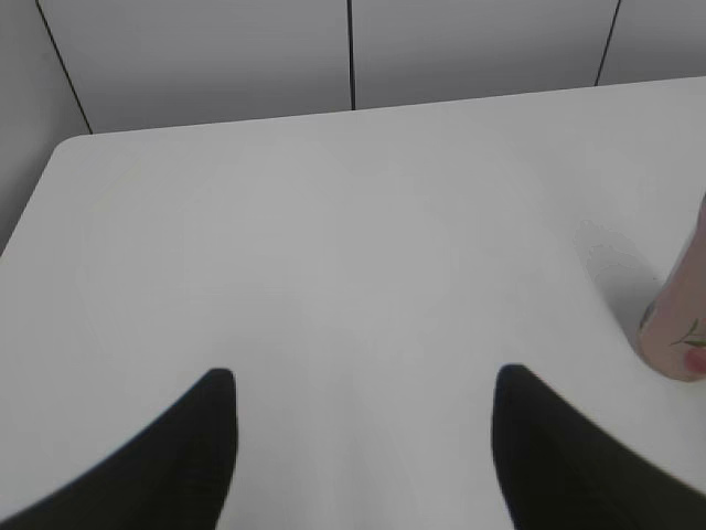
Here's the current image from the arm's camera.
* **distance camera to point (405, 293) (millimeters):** 497
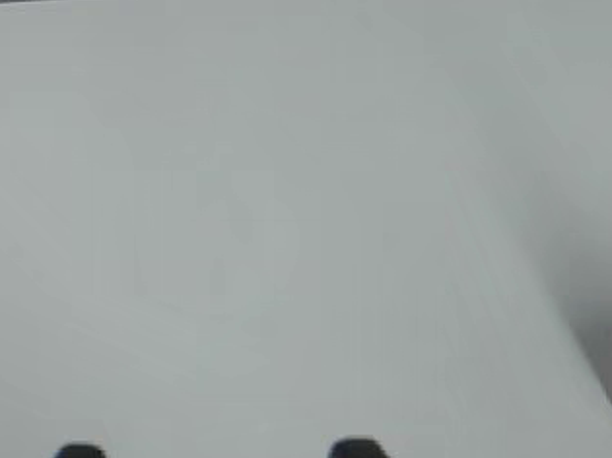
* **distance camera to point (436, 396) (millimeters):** 474
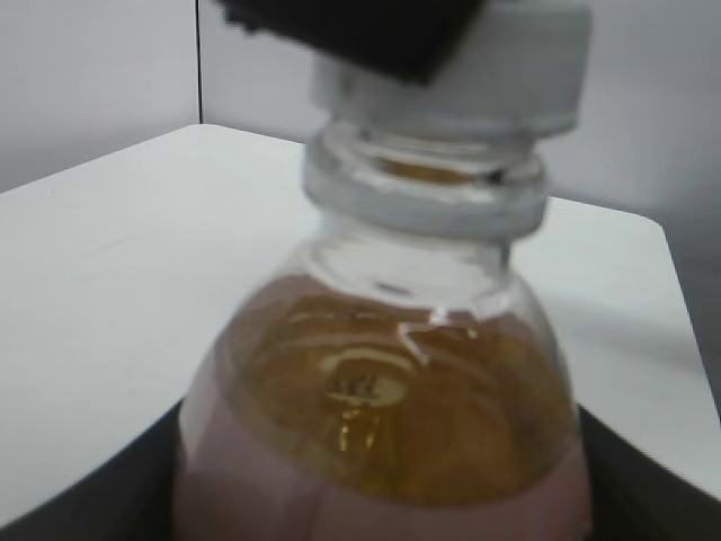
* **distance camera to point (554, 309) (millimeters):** 423
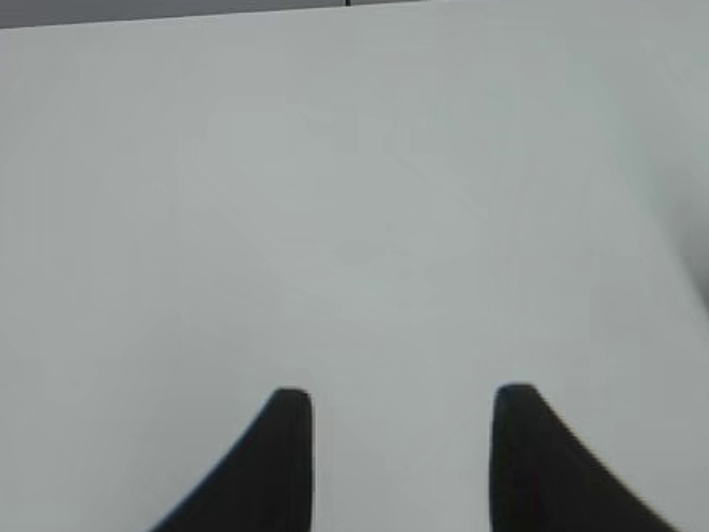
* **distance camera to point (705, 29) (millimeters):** 689
